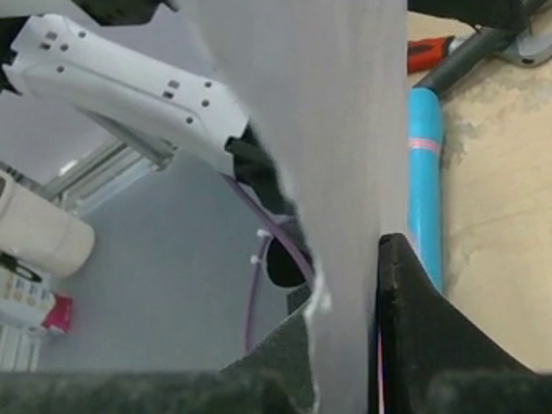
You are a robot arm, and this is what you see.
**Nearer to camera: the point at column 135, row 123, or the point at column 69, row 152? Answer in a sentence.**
Of the point at column 135, row 123 and the point at column 69, row 152, the camera is closer to the point at column 135, row 123.

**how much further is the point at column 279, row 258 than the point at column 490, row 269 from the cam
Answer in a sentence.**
From the camera, the point at column 279, row 258 is more distant than the point at column 490, row 269 by 15.8 cm.

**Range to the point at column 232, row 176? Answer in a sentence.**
In camera coordinates, the point at column 232, row 176 has a depth of 59.2 cm.

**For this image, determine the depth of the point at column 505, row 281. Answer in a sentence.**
The point at column 505, row 281 is at a depth of 52.1 cm.

